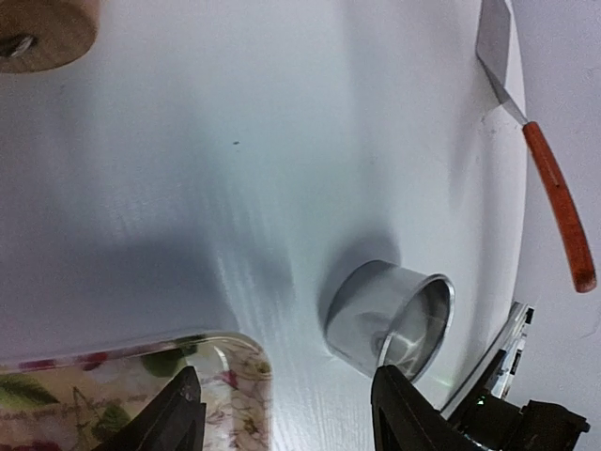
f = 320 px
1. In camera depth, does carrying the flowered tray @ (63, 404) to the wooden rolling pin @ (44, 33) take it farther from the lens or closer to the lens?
closer
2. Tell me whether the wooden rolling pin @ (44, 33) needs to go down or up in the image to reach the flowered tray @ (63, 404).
down
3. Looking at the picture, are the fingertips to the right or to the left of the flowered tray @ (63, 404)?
right
